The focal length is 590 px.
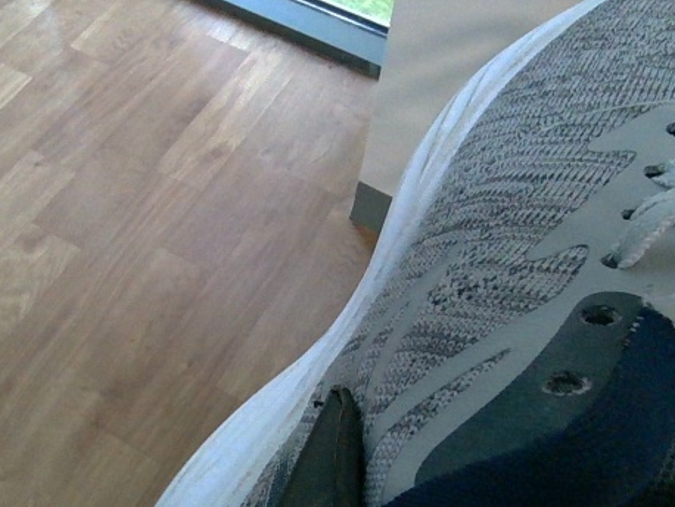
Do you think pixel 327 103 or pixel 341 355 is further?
pixel 327 103

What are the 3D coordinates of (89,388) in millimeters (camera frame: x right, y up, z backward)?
(-352, -191, -804)

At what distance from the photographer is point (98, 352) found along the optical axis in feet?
2.73

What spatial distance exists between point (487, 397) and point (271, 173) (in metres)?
0.96

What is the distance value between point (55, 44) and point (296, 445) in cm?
122.8

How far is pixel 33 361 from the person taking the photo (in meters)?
0.82

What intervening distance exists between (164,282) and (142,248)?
7.2 cm

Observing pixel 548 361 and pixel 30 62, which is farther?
pixel 30 62

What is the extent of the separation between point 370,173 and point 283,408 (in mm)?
664

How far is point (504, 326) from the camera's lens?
0.08m

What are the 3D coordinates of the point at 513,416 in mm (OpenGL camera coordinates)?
(19, -17, -62)

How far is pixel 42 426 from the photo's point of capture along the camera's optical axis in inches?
30.41

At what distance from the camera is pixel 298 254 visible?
0.93m

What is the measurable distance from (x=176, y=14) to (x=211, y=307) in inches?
25.38

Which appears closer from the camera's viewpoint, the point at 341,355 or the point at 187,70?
the point at 341,355

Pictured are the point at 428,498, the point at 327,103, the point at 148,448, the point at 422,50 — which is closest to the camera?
the point at 428,498

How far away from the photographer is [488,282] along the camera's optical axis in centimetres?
8.9

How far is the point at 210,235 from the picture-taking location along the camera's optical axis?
3.081 ft

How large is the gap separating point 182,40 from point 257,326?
0.61 meters

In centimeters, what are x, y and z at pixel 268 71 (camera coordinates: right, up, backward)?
(-13.0, 34.2, -111.7)

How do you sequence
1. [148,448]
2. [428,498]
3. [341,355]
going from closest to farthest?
[428,498], [341,355], [148,448]

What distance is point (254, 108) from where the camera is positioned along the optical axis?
3.513 feet

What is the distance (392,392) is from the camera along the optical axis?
3.28 inches
